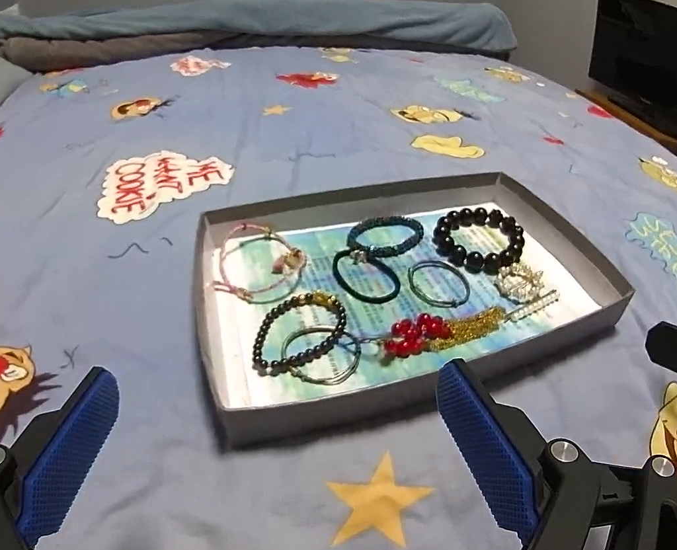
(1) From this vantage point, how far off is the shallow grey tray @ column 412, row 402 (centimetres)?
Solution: I'd say 21.3 centimetres.
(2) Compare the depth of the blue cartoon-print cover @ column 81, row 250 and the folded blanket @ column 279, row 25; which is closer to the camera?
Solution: The blue cartoon-print cover is nearer the lens.
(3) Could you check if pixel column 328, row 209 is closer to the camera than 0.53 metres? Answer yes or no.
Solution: yes
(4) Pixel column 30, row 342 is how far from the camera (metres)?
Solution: That's 0.229 metres.
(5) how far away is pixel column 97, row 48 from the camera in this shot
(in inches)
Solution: About 33.9 inches.
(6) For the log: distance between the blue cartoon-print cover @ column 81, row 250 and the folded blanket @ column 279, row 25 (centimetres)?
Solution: Estimated: 100.7 centimetres.
